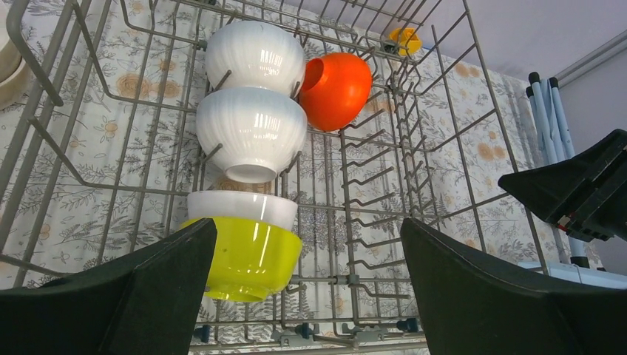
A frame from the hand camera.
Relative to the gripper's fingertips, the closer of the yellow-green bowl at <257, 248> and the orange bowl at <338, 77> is the yellow-green bowl.
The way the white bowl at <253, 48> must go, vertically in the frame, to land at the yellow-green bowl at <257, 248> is down.
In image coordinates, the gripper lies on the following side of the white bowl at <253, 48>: right.
